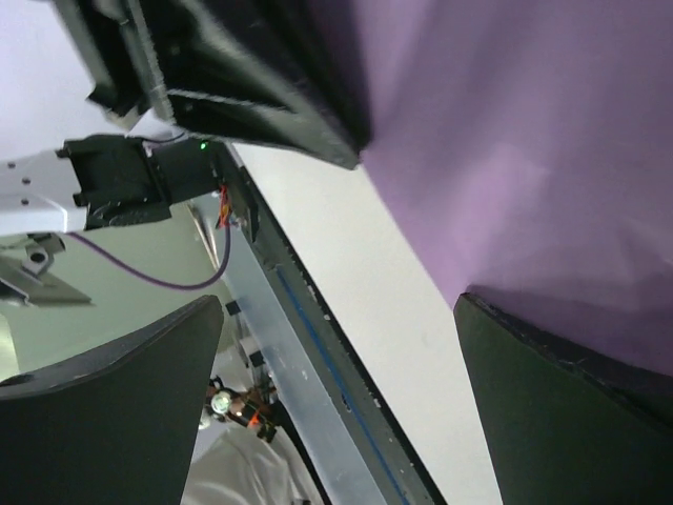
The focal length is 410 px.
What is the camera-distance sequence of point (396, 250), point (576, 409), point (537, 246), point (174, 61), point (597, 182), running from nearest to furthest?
point (576, 409)
point (597, 182)
point (537, 246)
point (174, 61)
point (396, 250)

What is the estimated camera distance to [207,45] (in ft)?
0.482

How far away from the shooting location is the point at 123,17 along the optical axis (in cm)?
12.8

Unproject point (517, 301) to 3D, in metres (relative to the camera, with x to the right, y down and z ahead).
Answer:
(0.060, 0.019, 0.137)

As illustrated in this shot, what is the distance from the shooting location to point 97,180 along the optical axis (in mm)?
376

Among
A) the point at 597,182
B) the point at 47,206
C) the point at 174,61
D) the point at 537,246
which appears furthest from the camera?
the point at 47,206

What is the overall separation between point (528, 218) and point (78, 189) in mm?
379

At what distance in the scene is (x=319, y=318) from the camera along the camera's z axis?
355mm

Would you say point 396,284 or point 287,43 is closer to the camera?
point 287,43

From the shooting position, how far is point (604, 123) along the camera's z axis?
0.301ft

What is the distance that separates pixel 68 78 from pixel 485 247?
27.68 inches

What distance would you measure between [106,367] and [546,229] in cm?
11.5

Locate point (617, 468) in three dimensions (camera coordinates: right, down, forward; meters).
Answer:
(0.045, 0.036, 0.064)

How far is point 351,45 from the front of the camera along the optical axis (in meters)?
0.167

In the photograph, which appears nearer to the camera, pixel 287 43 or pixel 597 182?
pixel 597 182

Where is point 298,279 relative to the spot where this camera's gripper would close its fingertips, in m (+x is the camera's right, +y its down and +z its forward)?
(-0.035, 0.012, 0.215)

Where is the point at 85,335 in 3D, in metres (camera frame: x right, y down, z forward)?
(-0.941, 0.334, 1.511)

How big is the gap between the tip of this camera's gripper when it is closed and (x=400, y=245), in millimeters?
56

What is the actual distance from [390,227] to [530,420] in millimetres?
115

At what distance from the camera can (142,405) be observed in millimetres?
90

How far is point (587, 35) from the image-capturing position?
3.48 inches

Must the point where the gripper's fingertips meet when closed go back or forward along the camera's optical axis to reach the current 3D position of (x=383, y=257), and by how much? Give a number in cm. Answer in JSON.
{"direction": "forward", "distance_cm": 6.3}

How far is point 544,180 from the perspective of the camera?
0.364ft

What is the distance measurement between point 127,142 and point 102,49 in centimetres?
29.4

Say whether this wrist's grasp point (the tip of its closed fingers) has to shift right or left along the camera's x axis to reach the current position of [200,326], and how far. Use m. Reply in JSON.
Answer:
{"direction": "left", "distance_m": 0.042}

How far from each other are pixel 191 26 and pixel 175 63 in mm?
14

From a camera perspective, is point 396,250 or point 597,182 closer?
point 597,182
